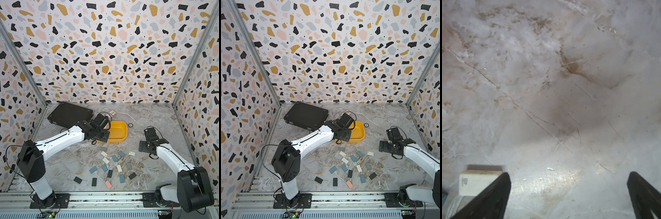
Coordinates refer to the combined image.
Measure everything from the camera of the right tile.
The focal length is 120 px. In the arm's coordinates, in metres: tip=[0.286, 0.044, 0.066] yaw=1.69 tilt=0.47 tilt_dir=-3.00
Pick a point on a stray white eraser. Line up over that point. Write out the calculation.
Stray white eraser: at (477, 182)
Spot straight below the gripper: (571, 154)
Error right in the image ~ -0.106 m
Error up in the image ~ -0.027 m
Image right, in the arm's axes = (cos(yaw), sin(yaw)) = (cos(1.69), sin(1.69)) = (-0.119, 0.993)
Image up, in the arm's axes = (-sin(yaw), cos(yaw)) = (-0.993, -0.119)
Move = error right * image right + error up * image up = -0.106 * (-0.119, 0.993) + (-0.027) * (-0.993, -0.119) = (0.039, -0.102) m
Target = tip + move = (0.286, 0.044) + (0.039, -0.102) = (0.325, -0.058) m
Length of the move = sqrt(0.039**2 + (-0.102)**2) = 0.109 m
Lined up to begin with (within 0.02 m)? 0.109 >= 0.02, so no
